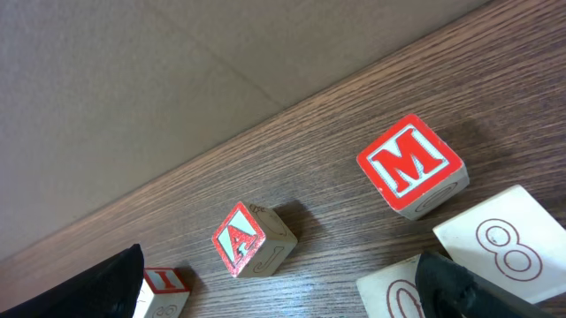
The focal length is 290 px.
Q: left or right for the pale block at (x=504, y=238)
A: Right
